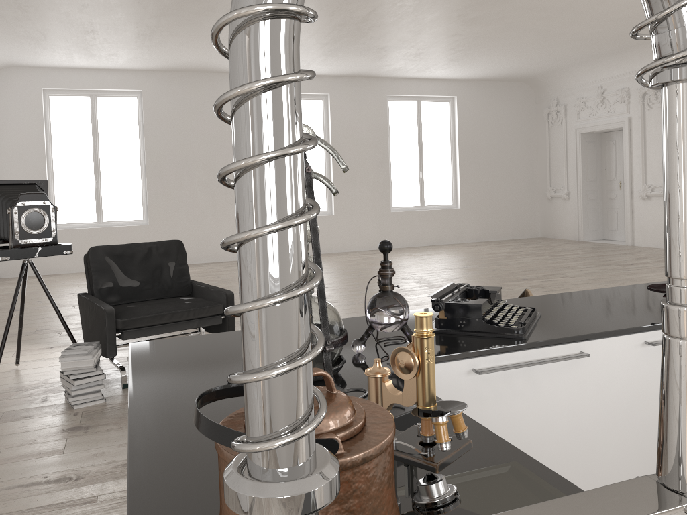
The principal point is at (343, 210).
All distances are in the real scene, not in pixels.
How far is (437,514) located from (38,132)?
465 inches

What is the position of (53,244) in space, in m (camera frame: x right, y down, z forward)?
(-2.17, 0.26, 4.43)

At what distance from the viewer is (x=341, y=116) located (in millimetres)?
12879

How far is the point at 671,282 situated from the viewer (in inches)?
8.6

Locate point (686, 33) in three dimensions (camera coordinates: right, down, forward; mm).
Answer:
(119, -62, 206)

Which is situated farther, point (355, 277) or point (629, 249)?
point (629, 249)

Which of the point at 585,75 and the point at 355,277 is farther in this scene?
the point at 585,75

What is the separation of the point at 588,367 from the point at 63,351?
132 inches

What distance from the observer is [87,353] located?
12.7ft

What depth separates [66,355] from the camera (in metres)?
3.85

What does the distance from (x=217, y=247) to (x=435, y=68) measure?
5827 mm

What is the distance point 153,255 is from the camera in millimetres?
5073

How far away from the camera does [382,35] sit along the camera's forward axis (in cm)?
958

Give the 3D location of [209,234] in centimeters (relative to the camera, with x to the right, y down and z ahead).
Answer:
(-270, 49, 1198)

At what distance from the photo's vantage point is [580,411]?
5.73 feet

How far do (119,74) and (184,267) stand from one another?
294 inches

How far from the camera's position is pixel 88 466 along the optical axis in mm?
2990

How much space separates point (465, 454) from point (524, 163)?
14249mm

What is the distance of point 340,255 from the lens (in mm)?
12386

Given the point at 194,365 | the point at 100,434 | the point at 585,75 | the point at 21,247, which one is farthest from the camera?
the point at 585,75

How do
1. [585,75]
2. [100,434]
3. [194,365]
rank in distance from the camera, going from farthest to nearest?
[585,75], [100,434], [194,365]

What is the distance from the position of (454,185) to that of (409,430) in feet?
44.3

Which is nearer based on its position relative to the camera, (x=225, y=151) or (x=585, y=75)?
(x=225, y=151)
